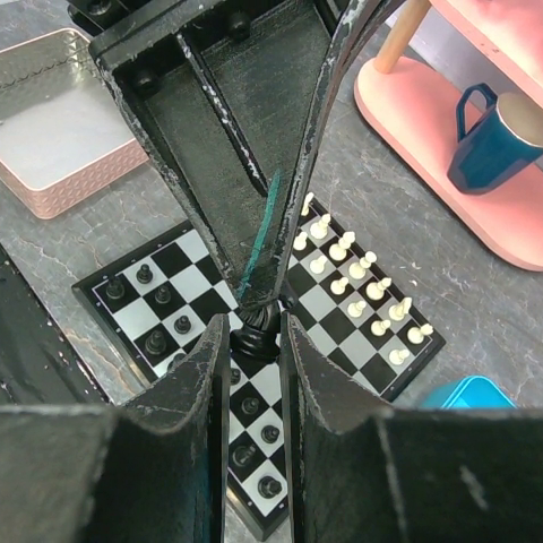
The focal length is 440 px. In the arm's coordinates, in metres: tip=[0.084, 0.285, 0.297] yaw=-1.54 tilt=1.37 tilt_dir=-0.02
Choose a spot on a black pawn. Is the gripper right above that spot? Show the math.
Black pawn: at (144, 276)
Going straight down, the gripper lands at: (254, 326)
Offset right in the image ≈ -0.052 m
Offset up in the image ≈ 0.143 m
Image right, in the arm's axes = (cos(yaw), sin(yaw)) = (cos(-1.54), sin(-1.54)) = (0.031, -1.000)
Image up, in the arm's axes = (-sin(yaw), cos(yaw)) = (1.000, 0.031)
Move = offset right × image right + offset up × image up = -0.052 × (0.031, -1.000) + 0.143 × (1.000, 0.031) = (0.141, 0.056) m
New position = tip + move = (0.084, 0.285) + (0.141, 0.056) = (0.225, 0.341) m
Length of the move = √(0.141² + 0.056²) = 0.152 m
Lined up (within 0.02 m)? 0.152 ≥ 0.02, so no
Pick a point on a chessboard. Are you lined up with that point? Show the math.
Chessboard: at (154, 300)
Going straight down, the gripper lands at: (254, 326)
Offset right in the image ≈ -0.039 m
Offset up in the image ≈ 0.120 m
Image right, in the arm's axes = (cos(yaw), sin(yaw)) = (cos(-1.54), sin(-1.54)) = (0.031, -1.000)
Image up, in the arm's axes = (-sin(yaw), cos(yaw)) = (1.000, 0.031)
Move = offset right × image right + offset up × image up = -0.039 × (0.031, -1.000) + 0.120 × (1.000, 0.031) = (0.119, 0.043) m
New position = tip + move = (0.084, 0.285) + (0.119, 0.043) = (0.203, 0.328) m
Length of the move = √(0.119² + 0.043²) = 0.127 m
Lined up (within 0.02 m)? 0.127 ≥ 0.02, so no
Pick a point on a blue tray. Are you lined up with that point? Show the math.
Blue tray: at (471, 393)
Going straight down, the gripper lands at: (254, 326)
Offset right in the image ≈ 0.291 m
Offset up in the image ≈ 0.043 m (as if seen from straight overhead; perspective puts the point's pixel below the landing spot)
Image right, in the arm's axes = (cos(yaw), sin(yaw)) = (cos(-1.54), sin(-1.54)) = (0.031, -1.000)
Image up, in the arm's axes = (-sin(yaw), cos(yaw)) = (1.000, 0.031)
Move = offset right × image right + offset up × image up = 0.291 × (0.031, -1.000) + 0.043 × (1.000, 0.031) = (0.052, -0.290) m
New position = tip + move = (0.084, 0.285) + (0.052, -0.290) = (0.136, -0.005) m
Length of the move = √(0.052² + (-0.290)²) = 0.295 m
Lined up (within 0.02 m)? 0.295 ≥ 0.02, so no
